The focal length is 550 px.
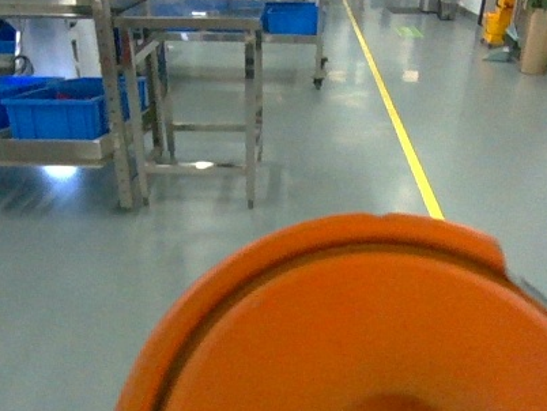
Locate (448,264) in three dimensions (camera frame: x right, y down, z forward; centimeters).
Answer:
(2.3, 0.8, 7.2)

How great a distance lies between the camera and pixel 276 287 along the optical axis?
7.2cm

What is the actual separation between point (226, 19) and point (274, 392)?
2.133m

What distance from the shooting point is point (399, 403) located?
0.074 meters

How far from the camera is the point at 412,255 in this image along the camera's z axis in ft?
0.239

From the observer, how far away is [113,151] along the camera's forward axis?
2246 millimetres

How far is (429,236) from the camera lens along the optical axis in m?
0.073

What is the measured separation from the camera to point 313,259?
7.3cm

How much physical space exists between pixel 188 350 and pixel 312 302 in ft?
0.058

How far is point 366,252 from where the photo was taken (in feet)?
0.240

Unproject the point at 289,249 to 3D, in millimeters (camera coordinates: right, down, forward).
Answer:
(2, 6, 73)

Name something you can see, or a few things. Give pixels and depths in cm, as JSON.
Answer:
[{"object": "round orange cap", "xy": [389, 407], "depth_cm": 7.4}]

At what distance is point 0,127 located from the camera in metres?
2.337
